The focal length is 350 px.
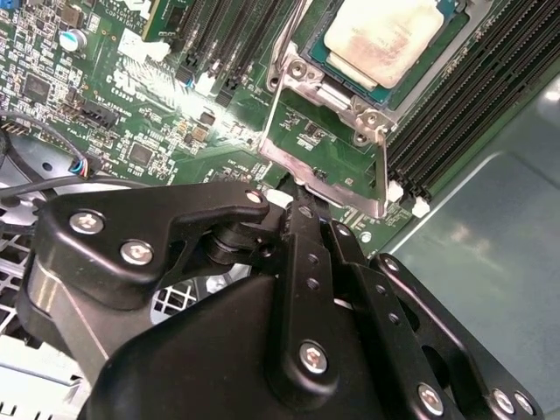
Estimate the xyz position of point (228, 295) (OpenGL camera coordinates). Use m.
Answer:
(-0.011, -0.019, -0.076)

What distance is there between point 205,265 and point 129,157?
0.393ft

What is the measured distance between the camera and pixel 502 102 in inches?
7.04

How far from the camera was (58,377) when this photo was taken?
0.177m

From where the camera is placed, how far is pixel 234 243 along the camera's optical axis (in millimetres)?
110

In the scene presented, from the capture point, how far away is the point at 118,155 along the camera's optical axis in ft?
0.644

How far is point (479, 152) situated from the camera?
0.639ft

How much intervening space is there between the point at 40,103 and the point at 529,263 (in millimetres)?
246

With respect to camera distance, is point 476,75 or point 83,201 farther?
point 476,75

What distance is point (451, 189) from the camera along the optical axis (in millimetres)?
203

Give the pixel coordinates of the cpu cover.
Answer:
(338, 190)

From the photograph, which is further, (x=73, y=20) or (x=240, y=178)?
(x=240, y=178)

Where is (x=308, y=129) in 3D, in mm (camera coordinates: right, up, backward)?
(16, 42, -188)

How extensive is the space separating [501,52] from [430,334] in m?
0.145

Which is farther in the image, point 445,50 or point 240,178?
point 240,178

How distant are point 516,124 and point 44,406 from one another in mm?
299

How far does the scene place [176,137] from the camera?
0.626 ft

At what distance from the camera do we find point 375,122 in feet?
0.595
